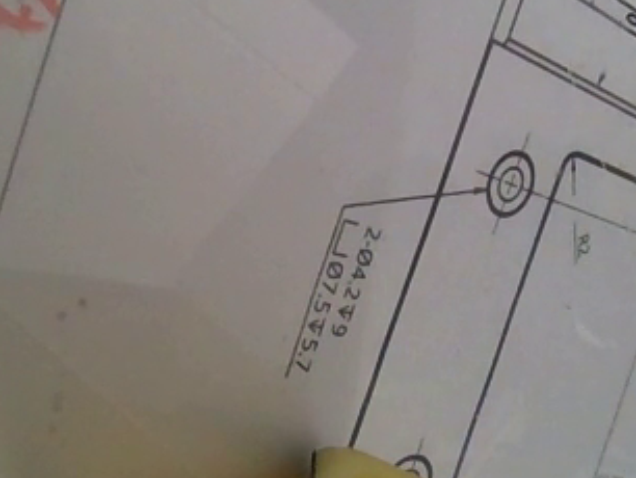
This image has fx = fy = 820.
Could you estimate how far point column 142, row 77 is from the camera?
Approximately 7.2 cm.

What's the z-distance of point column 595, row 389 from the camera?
12.3 cm from the camera.

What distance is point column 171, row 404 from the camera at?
That's 8.3 cm.

